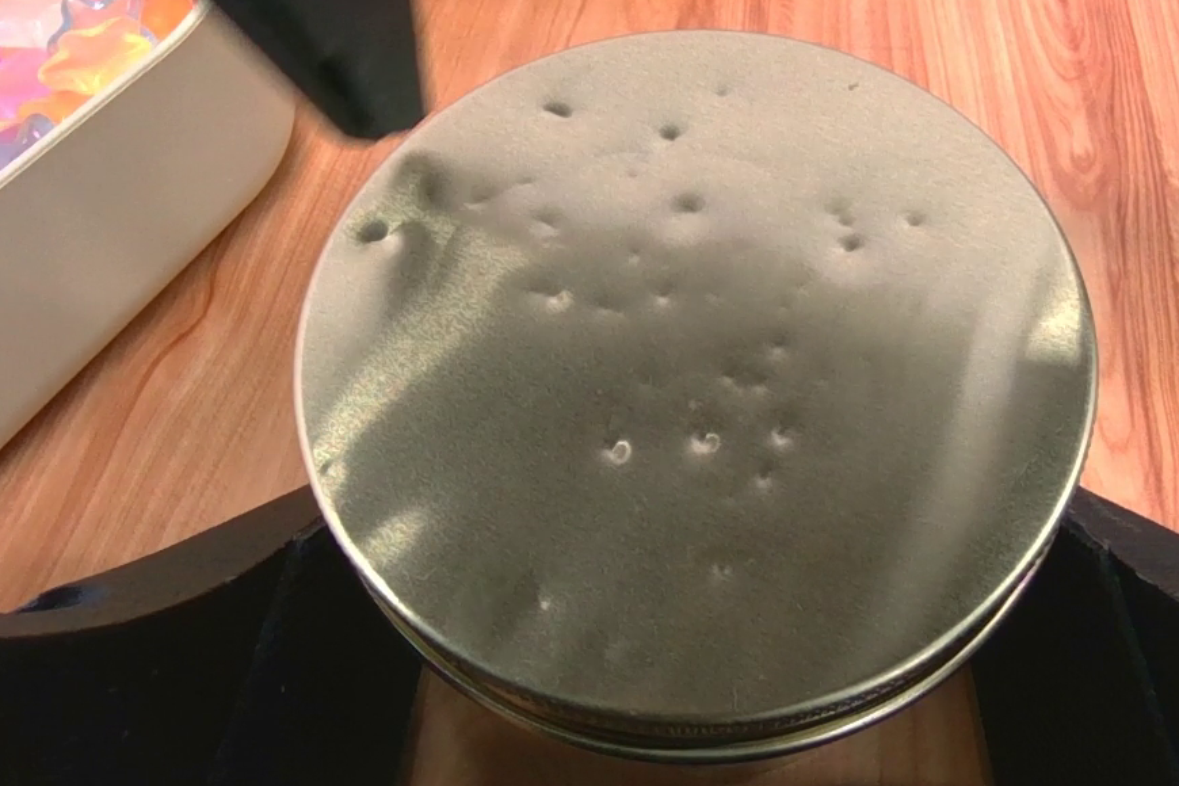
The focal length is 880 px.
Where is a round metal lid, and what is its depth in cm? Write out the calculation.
Location: (694, 382)
Edge pixels: (317, 496), (1079, 278)
Span in the image = sqrt((1079 - 317)^2 + (496 - 278)^2) = 793 px
Actual span: about 7.6 cm
Distance from the camera = focal length * actual span / span in the image = 880 * 7.6 / 793 = 8.4 cm
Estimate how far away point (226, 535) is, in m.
0.094
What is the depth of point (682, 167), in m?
0.096
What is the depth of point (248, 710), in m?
0.081
